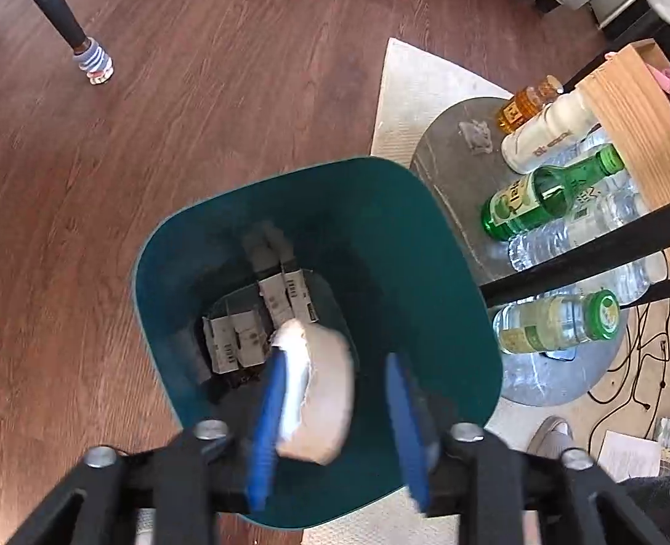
Camera distance of pixel (34, 292)? Answer: ~0.420 meters.
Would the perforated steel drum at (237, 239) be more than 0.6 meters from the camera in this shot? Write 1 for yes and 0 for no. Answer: Not visible.
Camera-wise, the low round stone table at (439, 145) or pixel (433, 205), which is closer? Answer: Pixel (433, 205).
